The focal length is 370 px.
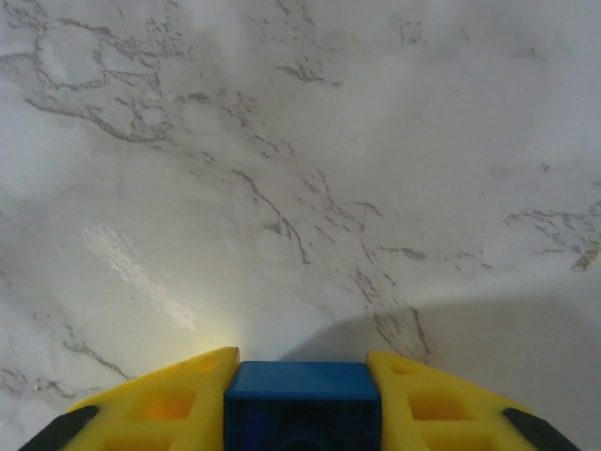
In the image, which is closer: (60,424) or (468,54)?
(60,424)

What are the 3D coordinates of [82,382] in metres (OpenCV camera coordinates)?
(-0.058, 0.041, 0.097)

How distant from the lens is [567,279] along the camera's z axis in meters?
0.094

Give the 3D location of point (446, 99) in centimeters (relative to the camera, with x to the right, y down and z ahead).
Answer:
(3.8, -3.4, 9.6)

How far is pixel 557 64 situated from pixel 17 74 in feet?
0.470

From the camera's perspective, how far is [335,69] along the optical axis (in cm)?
9.7

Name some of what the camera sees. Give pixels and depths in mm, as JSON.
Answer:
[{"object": "small blue hard-plastic lego brick", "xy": [302, 409], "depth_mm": 72}]

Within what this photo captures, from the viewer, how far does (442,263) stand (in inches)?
3.75

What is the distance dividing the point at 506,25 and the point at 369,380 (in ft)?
0.313

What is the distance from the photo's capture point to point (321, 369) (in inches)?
3.36

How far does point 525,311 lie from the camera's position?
0.310 ft

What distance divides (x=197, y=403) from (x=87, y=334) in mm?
49

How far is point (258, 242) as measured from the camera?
0.096 m

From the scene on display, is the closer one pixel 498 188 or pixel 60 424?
pixel 60 424

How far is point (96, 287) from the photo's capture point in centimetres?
9.7

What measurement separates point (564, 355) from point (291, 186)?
8.3 centimetres

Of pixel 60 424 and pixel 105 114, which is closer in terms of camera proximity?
pixel 60 424

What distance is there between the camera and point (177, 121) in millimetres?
98
